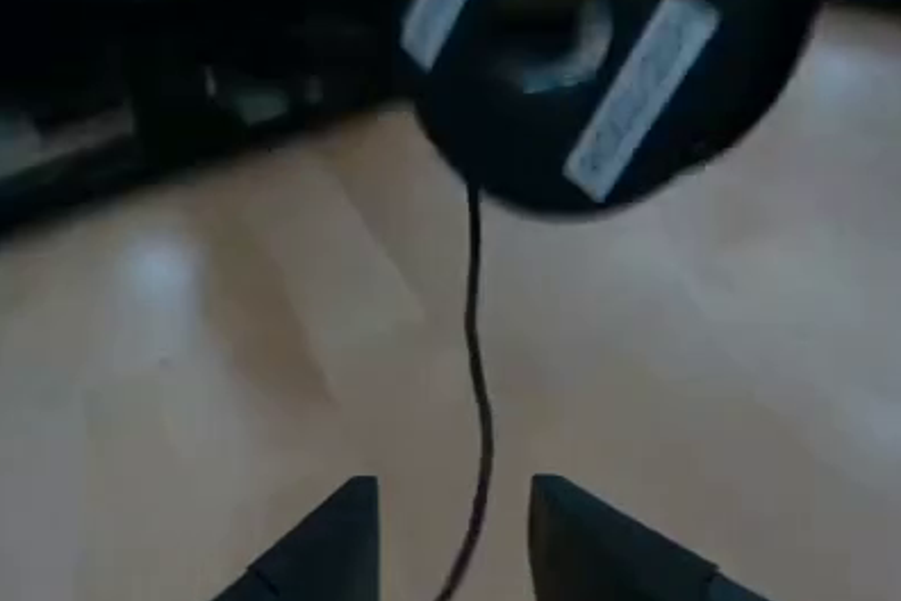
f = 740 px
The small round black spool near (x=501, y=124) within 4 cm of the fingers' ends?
no
